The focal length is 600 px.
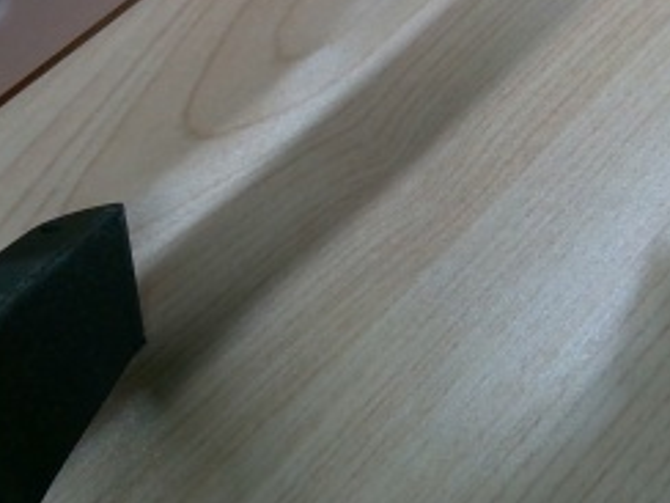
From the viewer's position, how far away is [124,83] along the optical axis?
109 millimetres

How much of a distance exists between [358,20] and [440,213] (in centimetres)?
4.0

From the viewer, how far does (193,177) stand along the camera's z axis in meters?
0.105

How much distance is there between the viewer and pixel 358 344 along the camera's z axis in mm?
97

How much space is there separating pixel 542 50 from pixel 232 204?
63 mm

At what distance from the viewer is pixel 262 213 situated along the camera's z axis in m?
0.103

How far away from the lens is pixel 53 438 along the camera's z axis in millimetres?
70

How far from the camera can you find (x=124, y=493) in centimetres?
9.5

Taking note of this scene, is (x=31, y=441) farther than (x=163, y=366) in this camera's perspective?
No

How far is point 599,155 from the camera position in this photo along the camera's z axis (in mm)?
100

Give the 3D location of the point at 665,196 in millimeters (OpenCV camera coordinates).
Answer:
(57, -9, 98)

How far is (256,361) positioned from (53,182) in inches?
1.89

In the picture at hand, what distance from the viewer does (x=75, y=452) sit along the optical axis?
9.7cm

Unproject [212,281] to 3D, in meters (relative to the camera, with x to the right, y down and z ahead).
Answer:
(-0.020, 0.005, 0.101)

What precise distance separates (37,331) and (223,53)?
63mm

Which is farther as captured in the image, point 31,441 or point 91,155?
point 91,155

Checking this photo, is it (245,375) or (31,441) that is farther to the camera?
(245,375)

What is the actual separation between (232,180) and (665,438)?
0.082 meters

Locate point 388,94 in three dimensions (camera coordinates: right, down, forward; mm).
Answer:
(10, -28, 105)

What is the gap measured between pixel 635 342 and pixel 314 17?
8.0cm

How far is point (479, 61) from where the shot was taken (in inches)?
4.15
